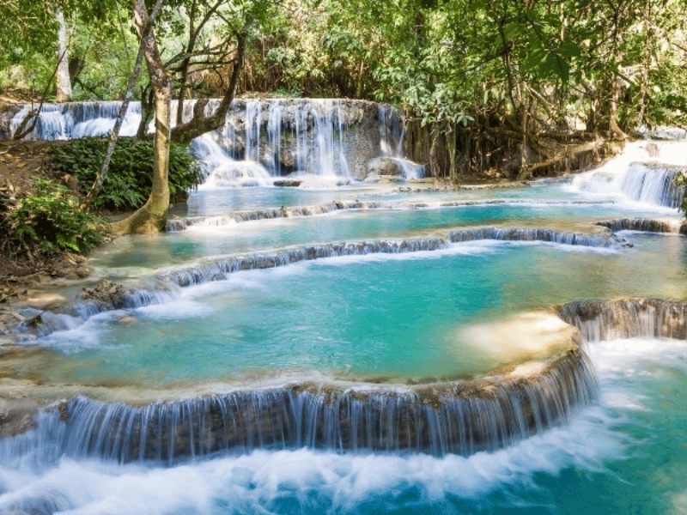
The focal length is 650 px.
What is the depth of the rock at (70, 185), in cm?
1056.2
